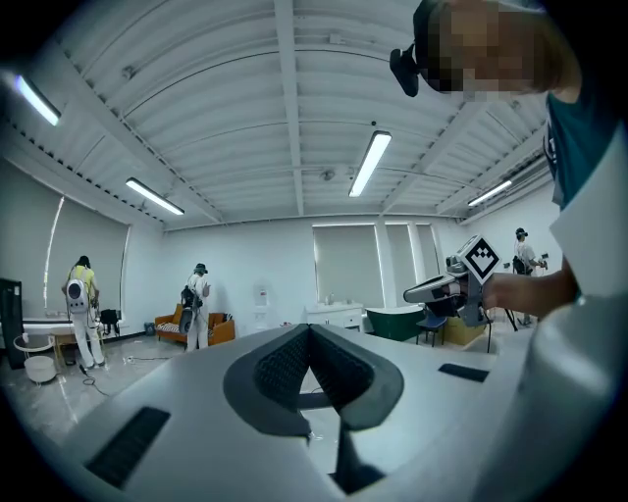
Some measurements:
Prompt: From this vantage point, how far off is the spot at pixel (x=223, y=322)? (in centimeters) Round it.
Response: 278 centimeters

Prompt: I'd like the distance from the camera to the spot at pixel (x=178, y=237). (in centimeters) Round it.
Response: 326 centimeters

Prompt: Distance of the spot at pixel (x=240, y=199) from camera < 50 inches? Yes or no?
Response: no

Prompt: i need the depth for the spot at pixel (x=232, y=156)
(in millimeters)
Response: 1663 millimeters

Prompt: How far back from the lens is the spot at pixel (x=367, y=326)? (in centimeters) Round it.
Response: 289 centimeters

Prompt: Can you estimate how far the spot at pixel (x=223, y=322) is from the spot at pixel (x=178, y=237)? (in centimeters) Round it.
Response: 270 centimeters

